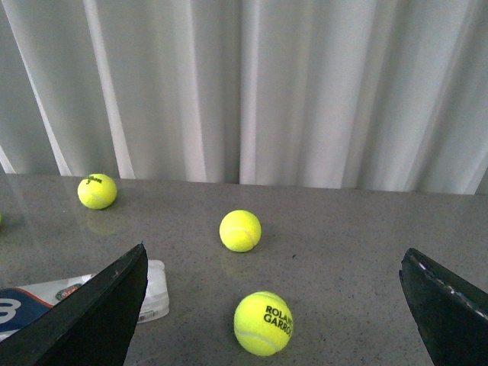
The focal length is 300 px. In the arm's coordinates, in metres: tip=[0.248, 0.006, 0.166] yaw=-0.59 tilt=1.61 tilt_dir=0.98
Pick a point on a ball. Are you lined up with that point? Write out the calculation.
Ball: pixel (263, 324)
Spot straight below the gripper: below the image
Offset right in the image: about 0.009 m
Offset up in the image: about 0.140 m
Image right, in the arm's axes = (cos(yaw), sin(yaw)) = (cos(-0.59), sin(-0.59)) = (0.831, -0.556)
Image up, in the arm's axes = (-sin(yaw), cos(yaw)) = (0.556, 0.831)
Move = offset right * image right + offset up * image up = 0.009 * (0.831, -0.556) + 0.140 * (0.556, 0.831) = (0.085, 0.111) m
Target = tip + move = (0.248, 0.006) + (0.085, 0.111) = (0.333, 0.117) m
Length of the move = sqrt(0.085^2 + 0.111^2) = 0.140 m
Lined up (within 0.02 m)? 0.140 >= 0.02, so no
